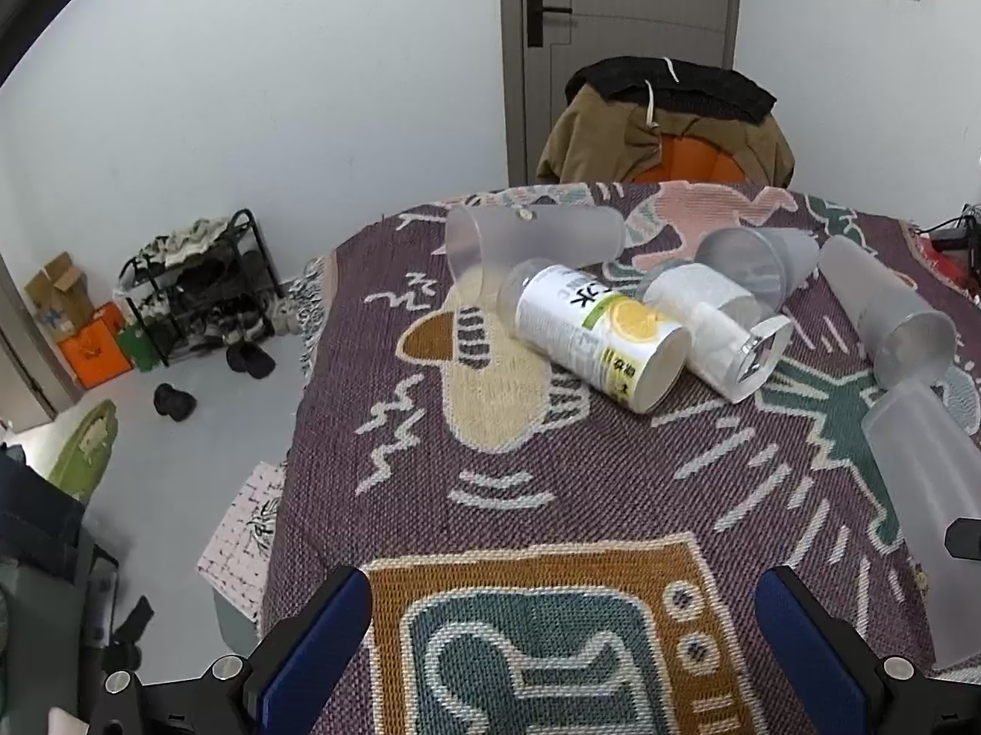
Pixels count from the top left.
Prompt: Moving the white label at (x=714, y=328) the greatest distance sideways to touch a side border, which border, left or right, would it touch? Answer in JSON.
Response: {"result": "left"}

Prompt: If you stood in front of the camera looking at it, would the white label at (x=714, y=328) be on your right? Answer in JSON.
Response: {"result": "no"}

